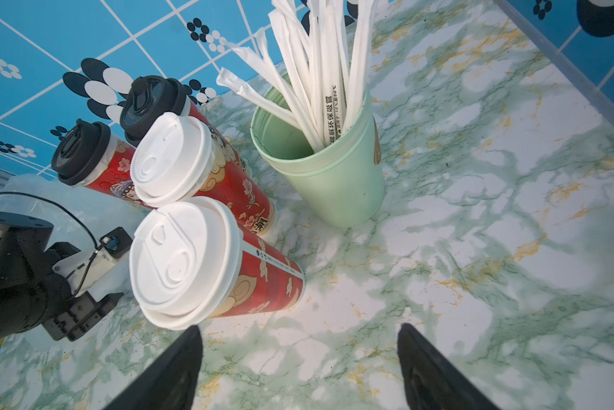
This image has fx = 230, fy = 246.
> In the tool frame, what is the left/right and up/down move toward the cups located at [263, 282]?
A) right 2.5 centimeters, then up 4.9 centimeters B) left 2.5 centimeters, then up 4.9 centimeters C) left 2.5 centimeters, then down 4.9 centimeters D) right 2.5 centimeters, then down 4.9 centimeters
C)
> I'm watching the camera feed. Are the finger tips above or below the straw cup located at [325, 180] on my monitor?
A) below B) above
A)
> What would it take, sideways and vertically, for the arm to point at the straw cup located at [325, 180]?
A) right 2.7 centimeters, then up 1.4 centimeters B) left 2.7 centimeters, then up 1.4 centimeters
A)
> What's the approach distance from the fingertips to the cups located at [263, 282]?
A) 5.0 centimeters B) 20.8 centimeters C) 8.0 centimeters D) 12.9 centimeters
C)
